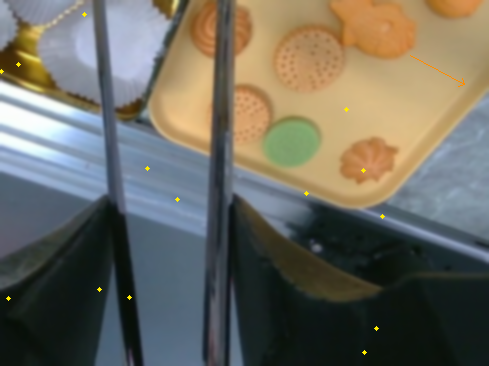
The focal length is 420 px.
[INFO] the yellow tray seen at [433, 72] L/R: right
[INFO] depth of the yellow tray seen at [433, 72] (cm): 30
